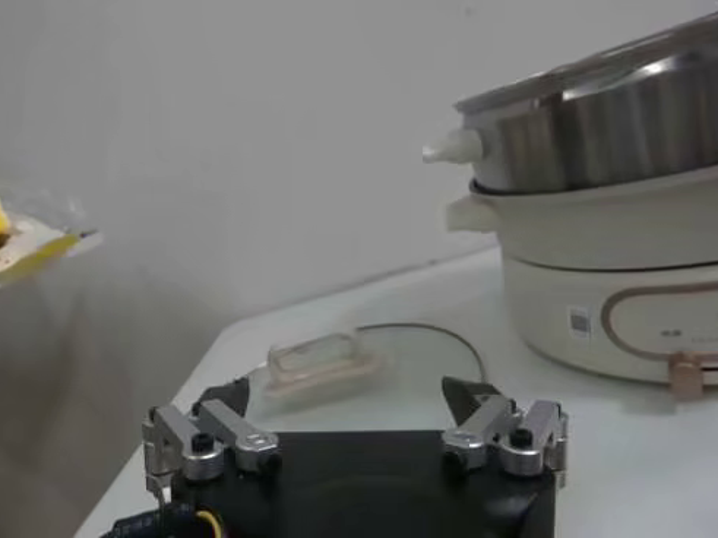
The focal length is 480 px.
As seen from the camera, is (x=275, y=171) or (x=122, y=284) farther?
(x=122, y=284)

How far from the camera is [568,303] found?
1.172 feet

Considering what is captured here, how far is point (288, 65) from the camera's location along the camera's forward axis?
67.6 centimetres

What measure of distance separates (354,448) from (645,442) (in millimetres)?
225

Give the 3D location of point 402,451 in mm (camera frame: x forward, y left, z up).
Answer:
(164, -14, -62)

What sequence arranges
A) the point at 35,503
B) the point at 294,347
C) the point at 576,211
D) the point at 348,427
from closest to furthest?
the point at 576,211 → the point at 348,427 → the point at 294,347 → the point at 35,503

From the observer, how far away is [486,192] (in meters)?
0.393

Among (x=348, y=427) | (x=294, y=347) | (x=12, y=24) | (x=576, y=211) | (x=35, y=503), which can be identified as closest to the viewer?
(x=576, y=211)

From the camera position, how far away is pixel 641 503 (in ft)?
0.866

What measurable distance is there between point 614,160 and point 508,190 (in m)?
0.085

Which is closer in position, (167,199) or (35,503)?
(167,199)

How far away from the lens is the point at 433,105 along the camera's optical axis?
27.02 inches

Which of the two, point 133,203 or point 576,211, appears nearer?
point 576,211

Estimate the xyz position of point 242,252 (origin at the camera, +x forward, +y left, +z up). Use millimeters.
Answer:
(761, 189, 27)

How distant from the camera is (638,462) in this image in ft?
0.947

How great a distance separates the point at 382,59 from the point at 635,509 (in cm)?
59.4

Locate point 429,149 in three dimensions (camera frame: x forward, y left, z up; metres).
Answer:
(0.401, -0.057, 0.098)

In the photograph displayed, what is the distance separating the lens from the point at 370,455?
6.36 inches

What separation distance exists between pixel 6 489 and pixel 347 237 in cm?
89.6

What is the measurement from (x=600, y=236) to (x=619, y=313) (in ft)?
0.177

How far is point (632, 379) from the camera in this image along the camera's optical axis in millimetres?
345

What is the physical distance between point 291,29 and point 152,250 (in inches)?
15.87

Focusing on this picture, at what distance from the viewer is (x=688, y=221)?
0.290 m
